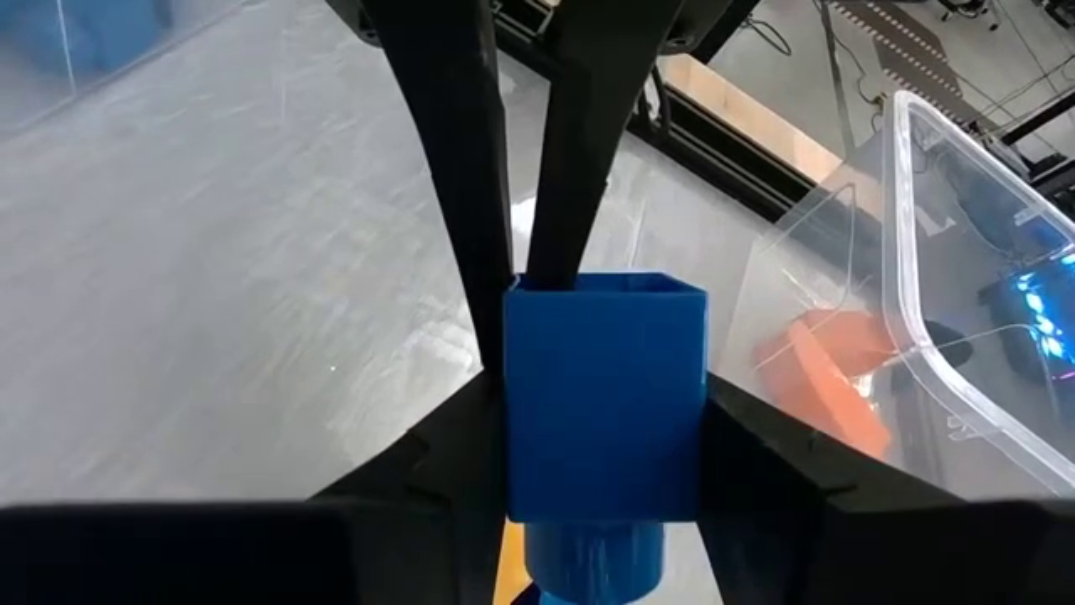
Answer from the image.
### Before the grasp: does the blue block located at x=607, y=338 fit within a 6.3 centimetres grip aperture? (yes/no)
Yes

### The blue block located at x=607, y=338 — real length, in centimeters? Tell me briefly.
End to end, the blue block located at x=607, y=338 spans about 4.7 centimetres.

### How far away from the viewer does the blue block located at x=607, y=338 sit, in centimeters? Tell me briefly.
The range from the camera to the blue block located at x=607, y=338 is 8.6 centimetres.

